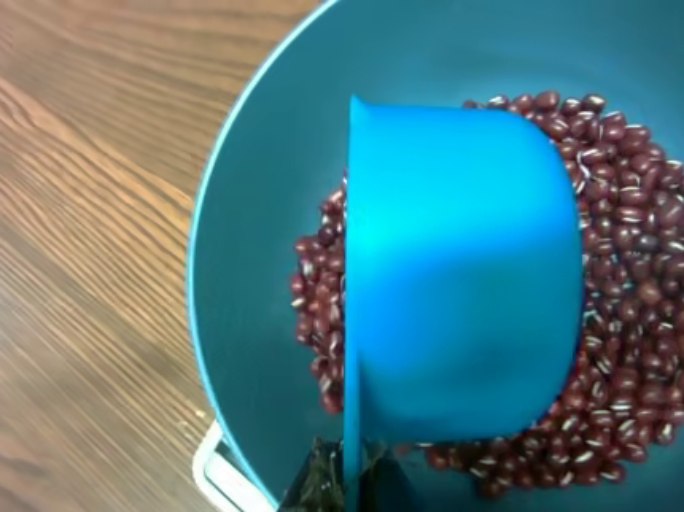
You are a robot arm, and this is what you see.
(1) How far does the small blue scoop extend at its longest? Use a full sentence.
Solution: The longest visible dimension of the small blue scoop is 7.3 centimeters.
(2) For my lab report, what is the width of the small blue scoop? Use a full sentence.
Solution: The width across the small blue scoop works out to 4.6 centimeters.
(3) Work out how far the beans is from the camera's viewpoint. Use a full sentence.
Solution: The distance between the camera and the beans comes out to 15.5 centimeters.
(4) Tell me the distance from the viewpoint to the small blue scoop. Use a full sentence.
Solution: In this image, the depth of the small blue scoop is roughly 9.5 centimeters.
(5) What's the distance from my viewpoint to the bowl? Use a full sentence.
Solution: The range from the camera to the bowl is 14.9 centimeters.
